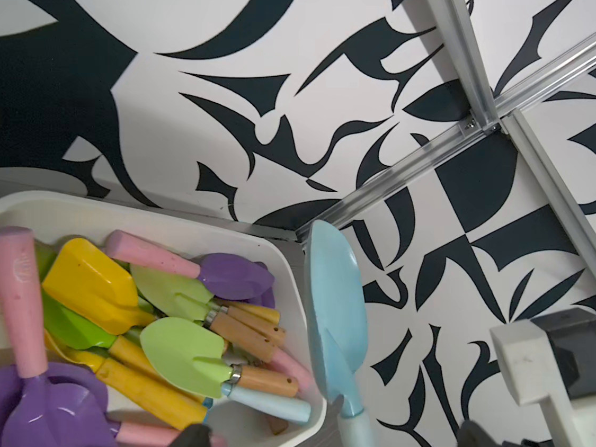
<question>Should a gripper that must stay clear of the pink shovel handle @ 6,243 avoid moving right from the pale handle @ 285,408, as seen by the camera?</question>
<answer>no</answer>
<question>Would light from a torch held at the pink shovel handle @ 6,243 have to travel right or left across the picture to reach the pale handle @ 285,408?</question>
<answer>right</answer>
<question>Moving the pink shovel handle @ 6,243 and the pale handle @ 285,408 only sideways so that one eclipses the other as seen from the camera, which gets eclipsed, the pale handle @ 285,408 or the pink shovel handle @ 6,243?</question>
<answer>the pale handle</answer>
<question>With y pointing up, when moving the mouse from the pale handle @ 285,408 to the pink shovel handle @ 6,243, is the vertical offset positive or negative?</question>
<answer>positive</answer>
